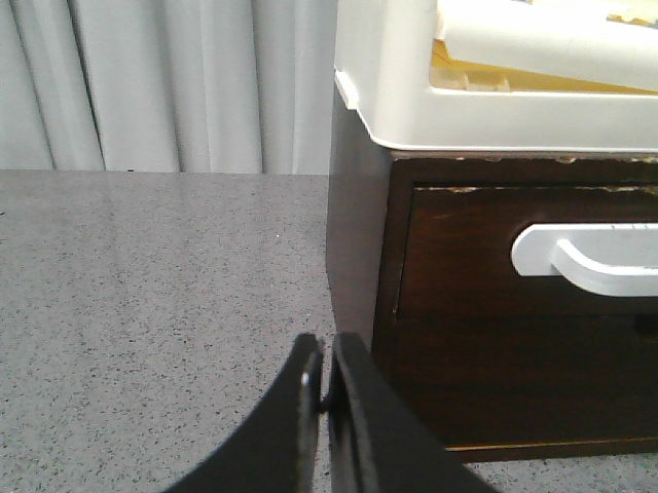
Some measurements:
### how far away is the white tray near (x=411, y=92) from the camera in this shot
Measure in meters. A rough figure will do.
0.23m.

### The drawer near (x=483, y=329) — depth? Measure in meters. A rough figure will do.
0.28m.

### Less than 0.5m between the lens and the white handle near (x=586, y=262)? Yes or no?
Yes.

